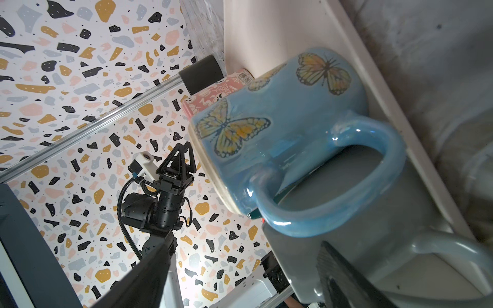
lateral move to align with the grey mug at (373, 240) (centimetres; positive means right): 7.5
